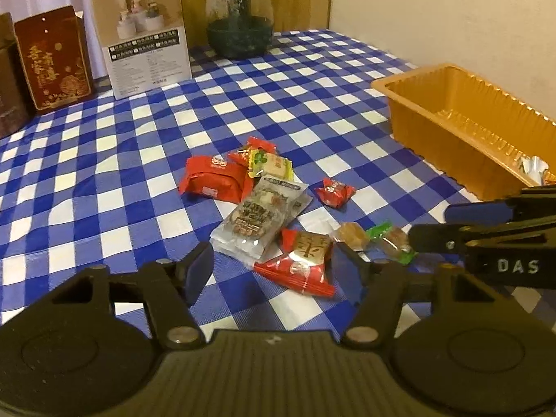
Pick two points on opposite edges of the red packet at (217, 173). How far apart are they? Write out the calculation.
Real size ~ 3.6 cm
Edges: (213, 197), (220, 158)
Size in the image = sqrt((220 - 213)**2 + (197 - 158)**2) = 40 px
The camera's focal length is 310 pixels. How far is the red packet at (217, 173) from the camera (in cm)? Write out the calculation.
Distance = focal length * real size / size in the image = 310 * 3.6 / 40 = 27.9 cm
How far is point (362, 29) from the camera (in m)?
0.631
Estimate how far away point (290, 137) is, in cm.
34.8
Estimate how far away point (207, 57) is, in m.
0.539
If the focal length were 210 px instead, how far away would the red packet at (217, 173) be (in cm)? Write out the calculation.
Distance = focal length * real size / size in the image = 210 * 3.6 / 40 = 18.9 cm
